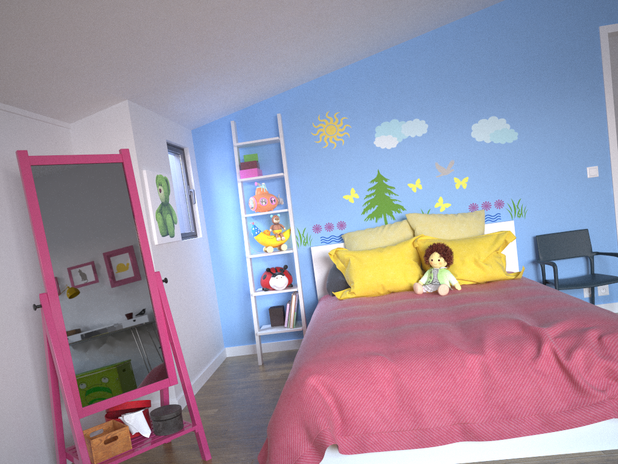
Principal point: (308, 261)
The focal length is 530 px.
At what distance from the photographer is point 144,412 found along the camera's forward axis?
2481 millimetres

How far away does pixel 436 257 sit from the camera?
336cm

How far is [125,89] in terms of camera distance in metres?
2.88

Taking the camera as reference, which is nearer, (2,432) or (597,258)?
(2,432)

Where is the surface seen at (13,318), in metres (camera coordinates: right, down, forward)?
(-1.31, 0.25, 2.37)

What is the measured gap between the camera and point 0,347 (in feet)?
7.45

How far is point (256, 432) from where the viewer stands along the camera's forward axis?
2.73 metres

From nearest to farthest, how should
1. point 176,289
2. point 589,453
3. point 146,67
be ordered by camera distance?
point 589,453 < point 146,67 < point 176,289

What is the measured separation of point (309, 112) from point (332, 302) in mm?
1534

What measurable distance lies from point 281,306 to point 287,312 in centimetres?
16

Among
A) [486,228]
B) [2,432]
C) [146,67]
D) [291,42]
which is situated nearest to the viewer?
[2,432]

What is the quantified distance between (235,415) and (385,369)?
1.19 metres

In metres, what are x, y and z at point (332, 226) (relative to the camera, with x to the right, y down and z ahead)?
(0.19, -0.28, 4.21)

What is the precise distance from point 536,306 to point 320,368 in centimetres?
117

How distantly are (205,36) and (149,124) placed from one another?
923 millimetres

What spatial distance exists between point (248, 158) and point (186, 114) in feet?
1.79

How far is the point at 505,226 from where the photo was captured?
403 centimetres

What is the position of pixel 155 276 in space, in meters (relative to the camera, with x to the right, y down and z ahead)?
(-0.73, 0.07, 2.54)

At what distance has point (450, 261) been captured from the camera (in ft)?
11.0

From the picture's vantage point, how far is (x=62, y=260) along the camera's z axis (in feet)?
7.45

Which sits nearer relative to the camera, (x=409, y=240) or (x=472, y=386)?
(x=472, y=386)

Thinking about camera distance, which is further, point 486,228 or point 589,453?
point 486,228

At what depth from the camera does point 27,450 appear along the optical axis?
2.35 meters
